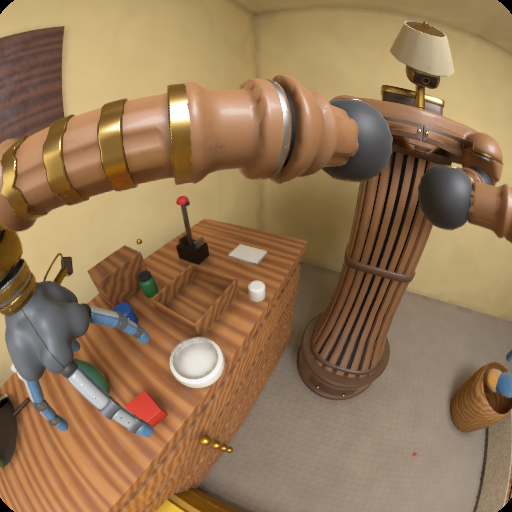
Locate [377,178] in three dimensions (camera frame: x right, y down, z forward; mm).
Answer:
(455, -290, 670)

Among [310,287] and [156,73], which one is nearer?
[156,73]

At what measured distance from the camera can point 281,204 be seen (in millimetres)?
2071

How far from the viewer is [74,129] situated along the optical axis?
76 millimetres

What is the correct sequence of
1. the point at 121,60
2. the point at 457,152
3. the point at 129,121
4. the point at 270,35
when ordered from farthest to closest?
the point at 270,35 > the point at 121,60 > the point at 457,152 > the point at 129,121

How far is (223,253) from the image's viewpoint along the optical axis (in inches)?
37.17

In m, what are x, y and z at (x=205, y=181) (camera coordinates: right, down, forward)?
(-0.344, -0.508, 1.360)

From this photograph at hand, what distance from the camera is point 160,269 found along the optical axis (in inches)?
33.75

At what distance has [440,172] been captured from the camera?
0.694ft

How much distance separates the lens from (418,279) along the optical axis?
1.706 meters

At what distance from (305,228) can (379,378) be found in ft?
4.998

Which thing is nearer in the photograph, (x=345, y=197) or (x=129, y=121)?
(x=129, y=121)

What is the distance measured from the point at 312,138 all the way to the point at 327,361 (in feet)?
3.908

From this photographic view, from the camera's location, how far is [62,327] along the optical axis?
0.449ft

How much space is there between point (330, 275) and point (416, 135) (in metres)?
1.801

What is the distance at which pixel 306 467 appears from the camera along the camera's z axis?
739 millimetres

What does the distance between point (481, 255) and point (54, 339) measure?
257.9 centimetres

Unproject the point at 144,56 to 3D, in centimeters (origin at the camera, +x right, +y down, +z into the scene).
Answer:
(-54.9, -98.3, 60.8)

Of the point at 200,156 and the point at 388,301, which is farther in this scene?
the point at 388,301

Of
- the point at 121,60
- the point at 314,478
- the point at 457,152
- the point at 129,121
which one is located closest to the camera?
the point at 129,121

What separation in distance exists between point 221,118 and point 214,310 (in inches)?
22.38

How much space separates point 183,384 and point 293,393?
1.005 meters

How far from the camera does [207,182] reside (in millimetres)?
1381
